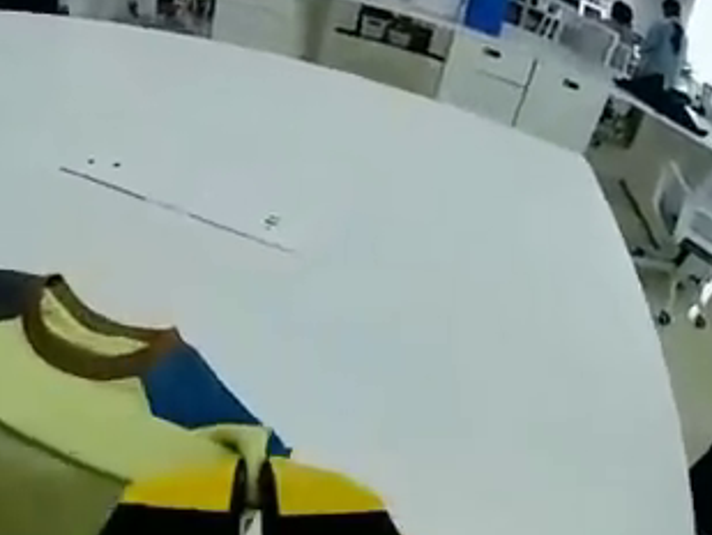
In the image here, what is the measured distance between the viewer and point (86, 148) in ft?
1.68

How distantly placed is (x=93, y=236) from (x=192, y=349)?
0.17m

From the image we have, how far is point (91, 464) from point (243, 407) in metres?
0.20

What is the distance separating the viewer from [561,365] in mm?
440

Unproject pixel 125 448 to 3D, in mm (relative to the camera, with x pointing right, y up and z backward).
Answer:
(-65, -55, -124)

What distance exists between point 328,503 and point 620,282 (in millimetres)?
626

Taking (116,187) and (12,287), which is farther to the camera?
(116,187)

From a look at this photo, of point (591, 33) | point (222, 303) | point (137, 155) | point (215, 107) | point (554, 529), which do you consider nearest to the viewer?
point (554, 529)

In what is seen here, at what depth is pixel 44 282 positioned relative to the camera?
1.102 feet

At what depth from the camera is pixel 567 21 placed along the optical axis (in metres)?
2.87

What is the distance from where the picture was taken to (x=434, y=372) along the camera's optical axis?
0.39 meters

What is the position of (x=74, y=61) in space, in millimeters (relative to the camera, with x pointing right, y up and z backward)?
(-507, 386, -728)

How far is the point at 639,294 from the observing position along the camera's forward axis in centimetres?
58.5

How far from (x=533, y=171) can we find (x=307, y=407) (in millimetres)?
626

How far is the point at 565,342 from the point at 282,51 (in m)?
2.11

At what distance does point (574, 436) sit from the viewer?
37.5 centimetres

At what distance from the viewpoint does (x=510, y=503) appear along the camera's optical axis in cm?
31.4

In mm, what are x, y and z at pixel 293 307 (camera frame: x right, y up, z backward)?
(-52, -34, -408)

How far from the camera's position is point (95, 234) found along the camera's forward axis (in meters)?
0.41

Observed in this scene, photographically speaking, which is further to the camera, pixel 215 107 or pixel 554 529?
pixel 215 107

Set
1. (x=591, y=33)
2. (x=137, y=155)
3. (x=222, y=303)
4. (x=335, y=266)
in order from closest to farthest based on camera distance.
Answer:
1. (x=222, y=303)
2. (x=335, y=266)
3. (x=137, y=155)
4. (x=591, y=33)

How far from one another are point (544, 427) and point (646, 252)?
8.001 ft
